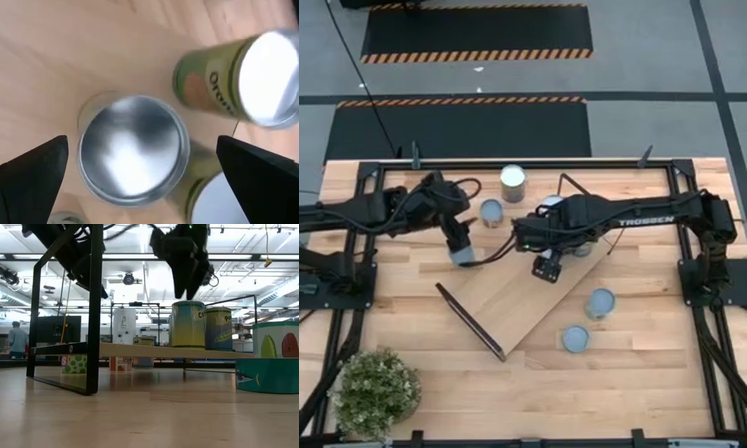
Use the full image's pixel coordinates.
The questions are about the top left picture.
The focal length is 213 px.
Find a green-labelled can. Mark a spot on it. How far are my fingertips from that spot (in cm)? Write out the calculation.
Where the fingertips would meet: pixel (147, 142), depth ≈ 10.9 cm
Green-labelled can: pixel (249, 82), depth ≈ 13.9 cm
Ahead = object depth - fingertip depth = 13.9 - 10.9 = 3.0 cm
Right of the fingertips ≈ 7.1 cm
Down from the fingertips ≈ -3.4 cm
Distance = √(ahead² + right² + down²) = √(3.0² + 7.1² + (-3.4)²) = 8.4 cm
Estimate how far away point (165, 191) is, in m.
0.14
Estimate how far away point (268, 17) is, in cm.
29.9
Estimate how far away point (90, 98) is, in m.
0.21
